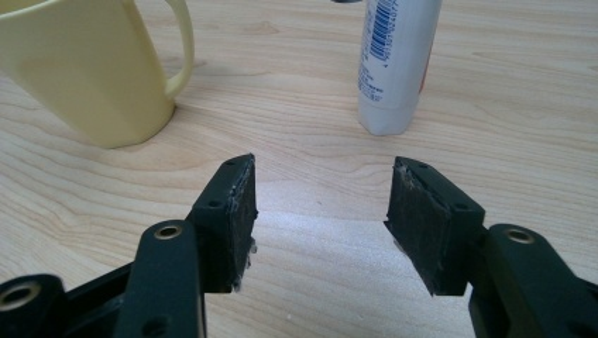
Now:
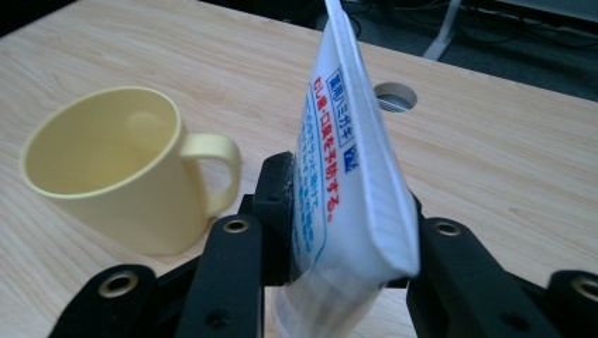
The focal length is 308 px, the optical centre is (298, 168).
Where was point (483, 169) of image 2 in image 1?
[443, 30]
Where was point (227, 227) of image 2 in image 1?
on the gripper
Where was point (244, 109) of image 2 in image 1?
[201, 24]
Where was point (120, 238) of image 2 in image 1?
[73, 109]
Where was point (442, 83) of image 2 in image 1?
out of view
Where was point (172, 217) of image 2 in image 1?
[125, 77]
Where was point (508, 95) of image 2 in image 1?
out of view
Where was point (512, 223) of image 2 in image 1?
[477, 63]
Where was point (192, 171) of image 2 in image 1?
[138, 25]
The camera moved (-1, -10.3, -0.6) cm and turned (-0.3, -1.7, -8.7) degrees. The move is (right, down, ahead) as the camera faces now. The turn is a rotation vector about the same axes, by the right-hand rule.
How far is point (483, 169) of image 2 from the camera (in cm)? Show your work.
Same point in image 1: (443, 30)
Lens distortion: small
Without the rotation = (443, 30) rotated by (0.3, 1.7, 8.7) degrees = (474, 51)
Disparity in y = 51 − 169 = -118 px
Pixels from centre = 51 − 168 = -117 px
Depth = (focal length × move down − pixels from centre × move ahead) ÷ disparity = (308 × (-10.3) − (-117) × (-0.6)) ÷ (-118) = (-3172.4 − 70.2) ÷ (-118) = -3242.6 ÷ (-118) = 27.5 cm
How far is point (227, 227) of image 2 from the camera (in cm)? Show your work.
Same point in image 1: it moves with the camera, so can't triangulate
Estimated depth ≈ 7.6 cm
